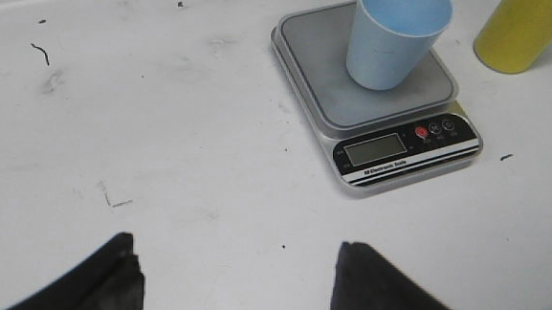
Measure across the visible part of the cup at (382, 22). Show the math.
True span ≈ 6.9 cm
Endpoints: (358, 3), (424, 54)
Apparent span = √((424 − 358)² + (54 − 3)²) = 83 px
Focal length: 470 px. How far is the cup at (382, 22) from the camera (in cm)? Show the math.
Depth = focal length × true span ÷ apparent span = 470 × 6.9 ÷ 83 = 39.1 cm
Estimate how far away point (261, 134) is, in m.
0.449
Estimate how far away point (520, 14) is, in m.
0.459
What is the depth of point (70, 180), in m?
0.411
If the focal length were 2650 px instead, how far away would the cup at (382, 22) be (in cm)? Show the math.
Depth = focal length × true span ÷ apparent span = 2650 × 6.9 ÷ 83 = 220.3 cm
